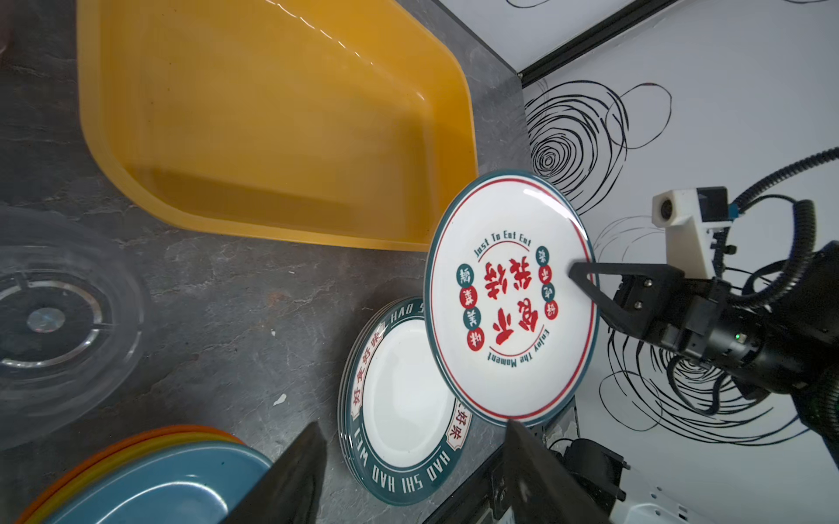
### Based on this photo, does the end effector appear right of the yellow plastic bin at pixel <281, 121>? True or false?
true

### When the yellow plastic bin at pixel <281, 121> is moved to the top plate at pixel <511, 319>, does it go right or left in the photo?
right

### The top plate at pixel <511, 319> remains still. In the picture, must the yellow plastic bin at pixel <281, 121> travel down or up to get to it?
down

